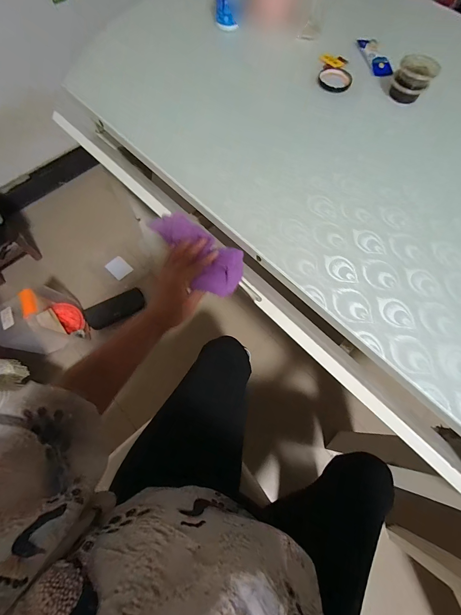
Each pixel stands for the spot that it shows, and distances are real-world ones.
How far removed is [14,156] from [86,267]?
1.880 ft

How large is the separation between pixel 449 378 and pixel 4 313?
116.4 centimetres

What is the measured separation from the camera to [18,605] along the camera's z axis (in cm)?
16.6

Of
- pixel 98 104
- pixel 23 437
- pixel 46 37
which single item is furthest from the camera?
pixel 46 37

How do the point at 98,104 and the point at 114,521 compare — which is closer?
the point at 114,521

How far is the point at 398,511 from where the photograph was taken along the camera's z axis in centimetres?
92.5

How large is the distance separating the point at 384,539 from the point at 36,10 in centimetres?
205.5

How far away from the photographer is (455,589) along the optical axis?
680 millimetres

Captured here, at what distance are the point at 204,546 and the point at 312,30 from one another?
914mm

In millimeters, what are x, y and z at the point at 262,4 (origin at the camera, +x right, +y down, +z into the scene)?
(68, -646, 609)

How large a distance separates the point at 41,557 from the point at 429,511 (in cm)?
108.3

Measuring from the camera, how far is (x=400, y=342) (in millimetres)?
372

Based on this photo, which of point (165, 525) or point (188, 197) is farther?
point (188, 197)

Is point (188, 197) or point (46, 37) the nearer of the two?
point (188, 197)

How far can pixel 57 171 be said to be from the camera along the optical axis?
1.416 m

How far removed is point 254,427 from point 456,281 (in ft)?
2.786

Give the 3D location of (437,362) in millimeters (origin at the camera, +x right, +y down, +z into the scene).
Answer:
(263, 70, 362)

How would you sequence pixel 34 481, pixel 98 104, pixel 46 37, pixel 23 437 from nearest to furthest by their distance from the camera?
pixel 34 481, pixel 23 437, pixel 98 104, pixel 46 37

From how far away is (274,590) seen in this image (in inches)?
9.36

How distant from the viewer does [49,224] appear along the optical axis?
1.429m

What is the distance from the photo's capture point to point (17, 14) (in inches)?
37.51

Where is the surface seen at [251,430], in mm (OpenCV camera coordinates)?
(76, 455, 1060)

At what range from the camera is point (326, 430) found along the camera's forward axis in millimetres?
1000
